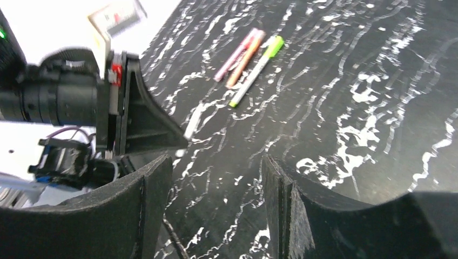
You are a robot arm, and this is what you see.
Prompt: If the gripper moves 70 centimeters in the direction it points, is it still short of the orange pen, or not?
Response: no

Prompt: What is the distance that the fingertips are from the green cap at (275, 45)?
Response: about 29.8 centimeters

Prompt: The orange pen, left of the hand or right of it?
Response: right

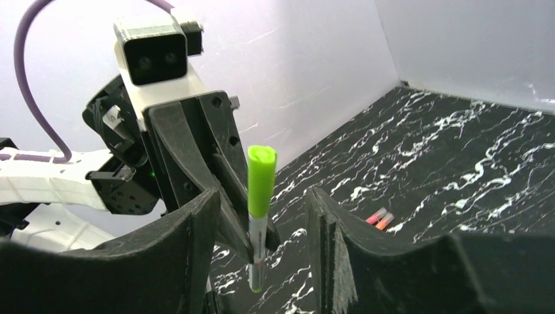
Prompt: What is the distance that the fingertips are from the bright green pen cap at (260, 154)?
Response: about 3.6 centimeters

